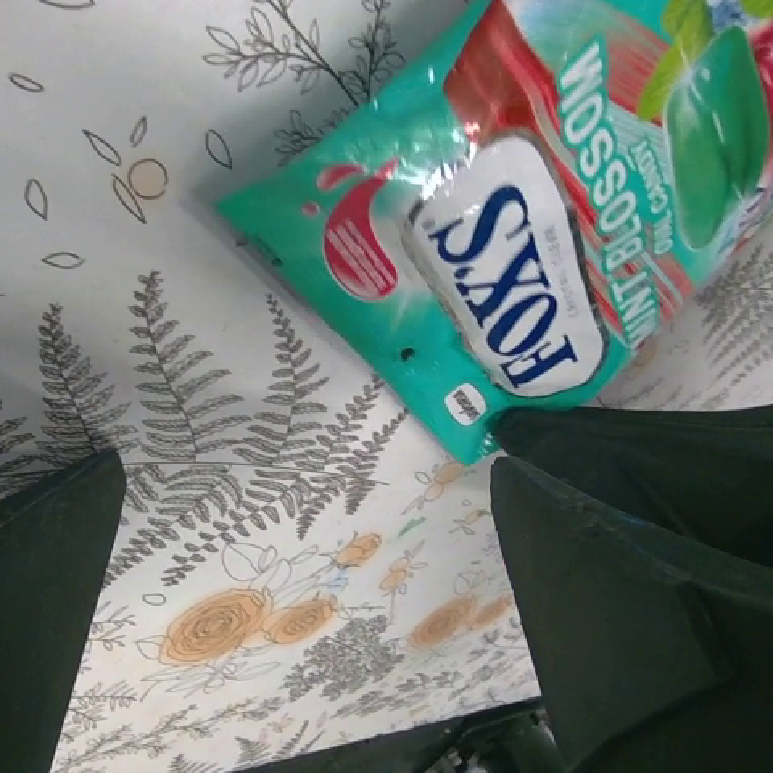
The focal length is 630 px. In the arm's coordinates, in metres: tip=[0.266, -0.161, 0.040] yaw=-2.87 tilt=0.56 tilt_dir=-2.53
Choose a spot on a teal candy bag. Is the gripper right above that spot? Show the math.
Teal candy bag: pixel (509, 218)
Where the gripper would land: (261, 414)
Error right in the picture ≈ 0.049 m
Error up in the picture ≈ 0.053 m
Picture right, in the arm's axes = (cos(yaw), sin(yaw)) = (cos(-2.87), sin(-2.87)) = (-0.963, -0.268)
Picture up, in the arm's axes = (-sin(yaw), cos(yaw)) = (0.268, -0.963)
Move = error right × picture right + error up × picture up = 0.049 × (-0.963, -0.268) + 0.053 × (0.268, -0.963) = (-0.033, -0.064) m
Target = tip + move = (0.266, -0.161) + (-0.033, -0.064) = (0.233, -0.225) m
Distance to move = √((-0.033)² + (-0.064)²) = 0.072 m
Lined up (within 0.02 m)? 0.072 ≥ 0.02, so no
